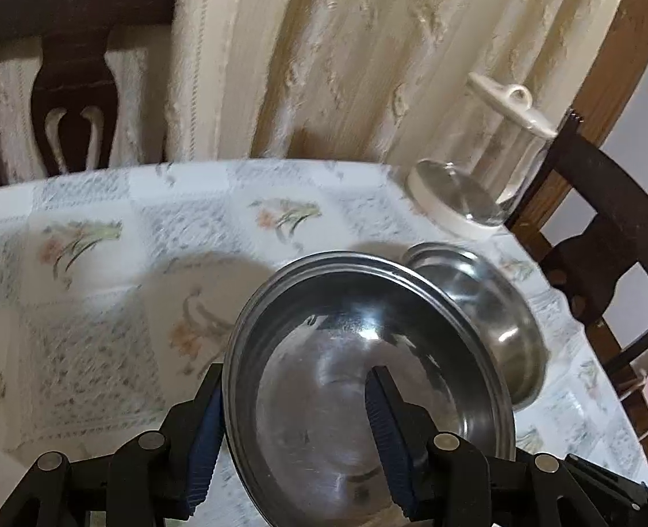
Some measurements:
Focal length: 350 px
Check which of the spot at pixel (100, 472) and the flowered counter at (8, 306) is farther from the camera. the flowered counter at (8, 306)
